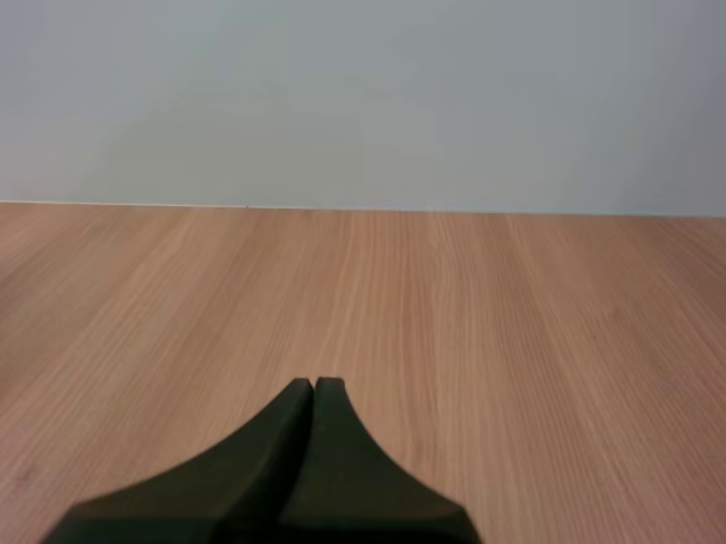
the point at (674, 320)–the point at (511, 348) distance (inches):
5.3
est. distance the point at (155, 221) to the point at (87, 487) (inches):
12.1
depth to the point at (155, 221) (inches):
18.6
the point at (272, 126) distance from lens (inches):
17.4
range to the point at (511, 348) (inches):
12.2
